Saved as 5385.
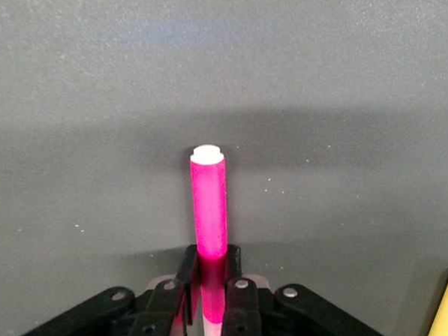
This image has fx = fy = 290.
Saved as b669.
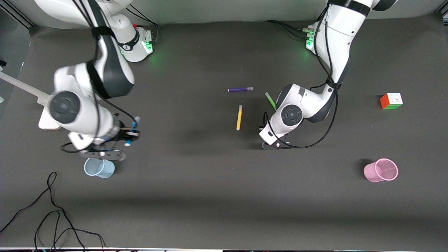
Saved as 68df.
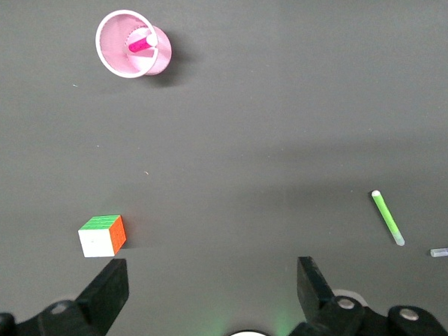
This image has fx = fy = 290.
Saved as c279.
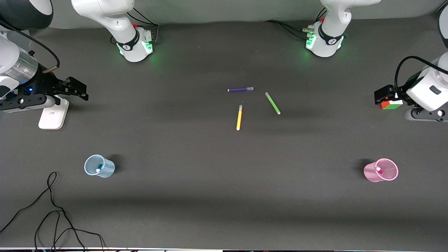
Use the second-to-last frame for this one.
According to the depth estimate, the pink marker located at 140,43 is 43.9 centimetres from the camera.
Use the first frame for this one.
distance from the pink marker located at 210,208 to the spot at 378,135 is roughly 9.2 centimetres
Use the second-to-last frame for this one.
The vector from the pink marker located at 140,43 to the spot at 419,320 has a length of 46.1 centimetres.
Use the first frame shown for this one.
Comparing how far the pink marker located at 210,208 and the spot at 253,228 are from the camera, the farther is the spot at 253,228.
